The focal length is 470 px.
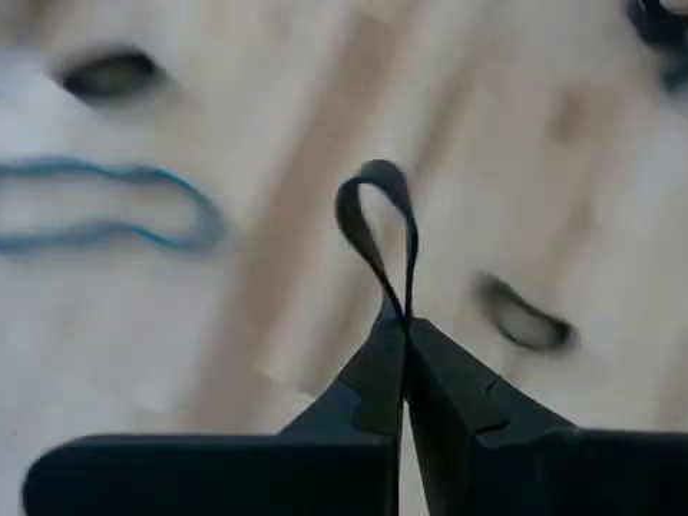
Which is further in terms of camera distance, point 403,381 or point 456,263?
point 456,263

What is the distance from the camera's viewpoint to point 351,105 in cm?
28.8

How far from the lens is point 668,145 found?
0.929 ft

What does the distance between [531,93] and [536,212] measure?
76 millimetres

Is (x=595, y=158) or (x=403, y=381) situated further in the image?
(x=595, y=158)

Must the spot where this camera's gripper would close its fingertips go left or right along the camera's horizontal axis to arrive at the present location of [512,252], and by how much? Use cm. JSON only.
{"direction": "right", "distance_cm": 8.8}

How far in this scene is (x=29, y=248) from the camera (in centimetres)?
28.4

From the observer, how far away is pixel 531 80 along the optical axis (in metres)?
0.288

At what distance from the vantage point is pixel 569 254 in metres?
0.279

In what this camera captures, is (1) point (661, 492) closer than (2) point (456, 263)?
Yes

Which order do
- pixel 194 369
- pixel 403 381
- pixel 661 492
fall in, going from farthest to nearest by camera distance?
pixel 194 369
pixel 403 381
pixel 661 492

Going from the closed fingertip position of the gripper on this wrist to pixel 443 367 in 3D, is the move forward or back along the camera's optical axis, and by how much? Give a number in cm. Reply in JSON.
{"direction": "back", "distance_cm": 3.1}

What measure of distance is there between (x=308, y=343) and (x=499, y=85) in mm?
199

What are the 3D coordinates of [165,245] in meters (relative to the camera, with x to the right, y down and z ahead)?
(-0.107, -0.007, 0.283)

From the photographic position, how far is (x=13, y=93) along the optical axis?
291mm

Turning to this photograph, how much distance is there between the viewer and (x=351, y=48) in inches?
11.45

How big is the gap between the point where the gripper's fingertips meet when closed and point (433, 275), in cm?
17.6

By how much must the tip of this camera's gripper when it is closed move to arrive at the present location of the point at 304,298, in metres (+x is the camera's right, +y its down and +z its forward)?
(-0.038, 0.004, 0.171)

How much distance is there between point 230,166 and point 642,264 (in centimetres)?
26.1

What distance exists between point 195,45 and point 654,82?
291 mm

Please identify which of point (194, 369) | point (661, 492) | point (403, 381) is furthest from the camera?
point (194, 369)

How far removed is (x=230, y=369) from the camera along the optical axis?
277mm

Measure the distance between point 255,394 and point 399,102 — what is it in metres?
0.198

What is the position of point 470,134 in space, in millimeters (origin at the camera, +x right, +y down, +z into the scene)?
(79, -77, 286)

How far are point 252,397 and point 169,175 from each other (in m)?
0.143

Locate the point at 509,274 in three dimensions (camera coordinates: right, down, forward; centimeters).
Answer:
(10.1, 1.0, 27.9)

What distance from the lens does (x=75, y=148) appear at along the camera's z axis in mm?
288
